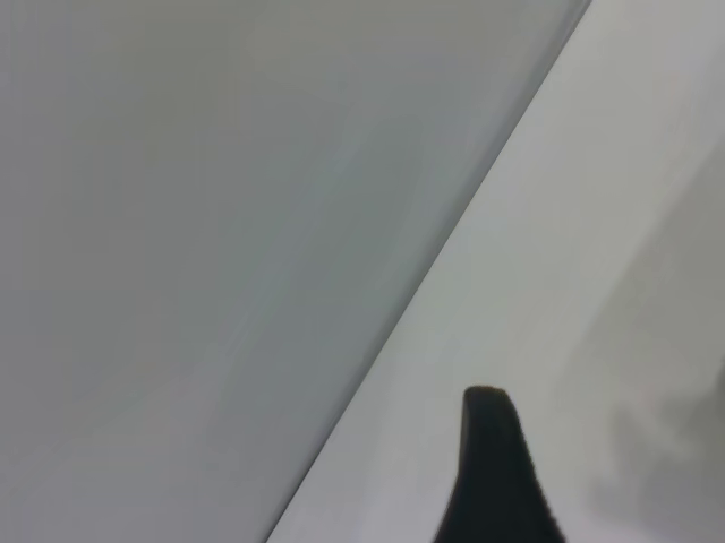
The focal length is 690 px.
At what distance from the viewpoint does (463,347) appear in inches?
22.40

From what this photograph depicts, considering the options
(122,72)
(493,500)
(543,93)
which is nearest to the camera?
(493,500)

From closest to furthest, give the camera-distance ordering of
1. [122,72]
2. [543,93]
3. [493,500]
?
[493,500] < [122,72] < [543,93]

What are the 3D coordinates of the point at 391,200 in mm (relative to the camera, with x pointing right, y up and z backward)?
(18, 66, -580)

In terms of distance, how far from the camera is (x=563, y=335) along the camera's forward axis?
522 mm

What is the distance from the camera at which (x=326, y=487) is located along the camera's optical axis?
0.62 meters

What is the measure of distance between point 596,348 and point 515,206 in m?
0.14

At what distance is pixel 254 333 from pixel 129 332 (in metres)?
0.10

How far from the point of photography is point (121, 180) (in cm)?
44.4

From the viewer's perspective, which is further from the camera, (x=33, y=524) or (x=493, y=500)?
(x=33, y=524)

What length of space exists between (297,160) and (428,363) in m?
0.20

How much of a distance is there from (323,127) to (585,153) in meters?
0.21

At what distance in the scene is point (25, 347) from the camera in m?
0.46

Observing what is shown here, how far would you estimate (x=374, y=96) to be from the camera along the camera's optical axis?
52.4 cm

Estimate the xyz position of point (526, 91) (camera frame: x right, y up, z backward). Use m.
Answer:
(0.136, 0.165, -0.608)

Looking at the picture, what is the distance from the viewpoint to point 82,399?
0.49m

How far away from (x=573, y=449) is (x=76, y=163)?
385 millimetres

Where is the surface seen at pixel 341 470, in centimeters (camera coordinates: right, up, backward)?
(-2.5, -16.8, -61.2)

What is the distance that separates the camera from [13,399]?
1.541 ft

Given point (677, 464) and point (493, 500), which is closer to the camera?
point (493, 500)

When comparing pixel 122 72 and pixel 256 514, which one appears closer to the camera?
pixel 122 72

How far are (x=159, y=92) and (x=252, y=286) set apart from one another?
166 mm

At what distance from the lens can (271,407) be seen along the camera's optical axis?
60.6 centimetres
